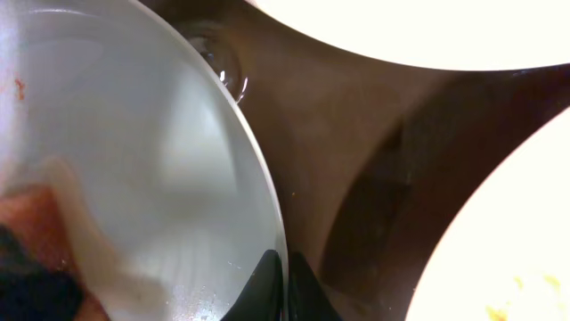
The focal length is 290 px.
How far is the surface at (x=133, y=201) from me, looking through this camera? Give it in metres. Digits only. 0.113
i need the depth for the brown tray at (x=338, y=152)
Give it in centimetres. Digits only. 9.6
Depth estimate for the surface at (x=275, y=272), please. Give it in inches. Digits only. 3.1
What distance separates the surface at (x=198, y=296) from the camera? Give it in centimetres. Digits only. 11.3
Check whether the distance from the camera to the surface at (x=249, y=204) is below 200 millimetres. Yes
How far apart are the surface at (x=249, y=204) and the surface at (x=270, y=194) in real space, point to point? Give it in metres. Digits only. 0.009
